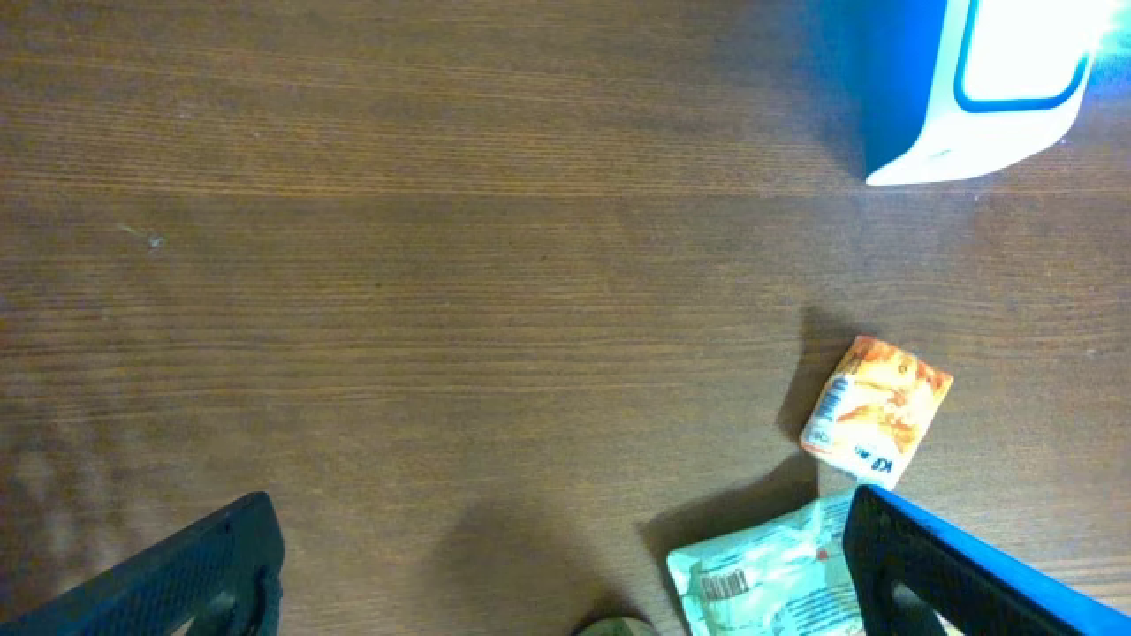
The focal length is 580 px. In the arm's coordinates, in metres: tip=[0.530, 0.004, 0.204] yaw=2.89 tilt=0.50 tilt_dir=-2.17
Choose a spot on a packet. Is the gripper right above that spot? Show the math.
Packet: pixel (886, 391)
Going straight down, the gripper lands at: (493, 385)
Error right in the image: about 0.215 m
Error up in the image: about -0.004 m
Image right, in the arm's axes = (cos(yaw), sin(yaw)) = (cos(2.89), sin(2.89)) = (-0.969, 0.249)
Image up, in the arm's axes = (-sin(yaw), cos(yaw)) = (-0.249, -0.969)
Move = error right * image right + error up * image up = 0.215 * (-0.969, 0.249) + (-0.004) * (-0.249, -0.969) = (-0.207, 0.057) m
Goal = tip + move = (0.530, 0.004) + (-0.207, 0.057) = (0.323, 0.061) m
Length of the move = sqrt((-0.207)^2 + 0.057^2) = 0.215 m
Lined up (within 0.02 m)? 0.215 >= 0.02, so no
